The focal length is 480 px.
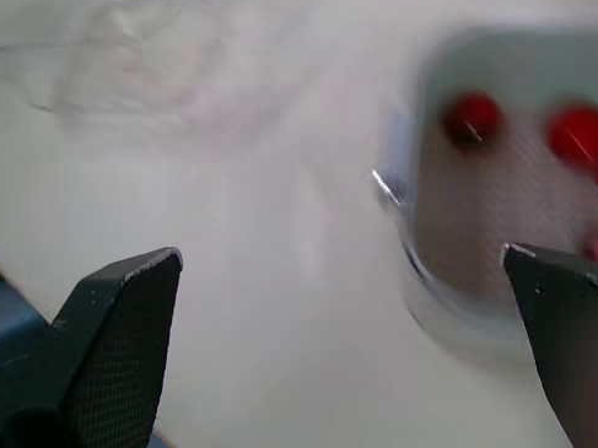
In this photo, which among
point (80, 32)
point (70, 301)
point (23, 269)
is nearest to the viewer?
point (70, 301)

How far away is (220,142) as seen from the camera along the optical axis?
0.31 metres

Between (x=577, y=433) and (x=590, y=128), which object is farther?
(x=590, y=128)

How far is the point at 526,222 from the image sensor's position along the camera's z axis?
9.10 inches

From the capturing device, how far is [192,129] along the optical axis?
1.051 feet

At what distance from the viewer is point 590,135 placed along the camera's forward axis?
9.20 inches

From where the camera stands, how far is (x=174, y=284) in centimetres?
9.9

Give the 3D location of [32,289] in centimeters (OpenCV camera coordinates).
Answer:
(-16.1, 3.9, 29.2)

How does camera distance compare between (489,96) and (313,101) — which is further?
(313,101)

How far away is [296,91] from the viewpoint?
0.32m

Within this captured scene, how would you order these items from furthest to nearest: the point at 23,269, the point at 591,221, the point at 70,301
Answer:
the point at 23,269
the point at 591,221
the point at 70,301

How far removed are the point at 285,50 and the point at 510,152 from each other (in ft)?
0.56

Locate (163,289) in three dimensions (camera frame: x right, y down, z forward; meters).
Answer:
(-0.026, 0.012, 0.092)

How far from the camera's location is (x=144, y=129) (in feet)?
1.07

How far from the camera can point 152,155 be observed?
31.7 centimetres

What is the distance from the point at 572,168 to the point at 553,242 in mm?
42

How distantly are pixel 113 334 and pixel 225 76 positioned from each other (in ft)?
0.96

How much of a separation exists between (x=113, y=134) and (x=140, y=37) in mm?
86

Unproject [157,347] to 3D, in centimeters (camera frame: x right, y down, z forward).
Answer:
(-2.5, 2.2, 8.5)

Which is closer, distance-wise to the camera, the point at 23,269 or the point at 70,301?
the point at 70,301

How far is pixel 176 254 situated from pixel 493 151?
0.655 feet

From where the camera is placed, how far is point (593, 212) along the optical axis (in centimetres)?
22.8

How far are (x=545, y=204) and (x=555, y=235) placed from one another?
0.053 feet
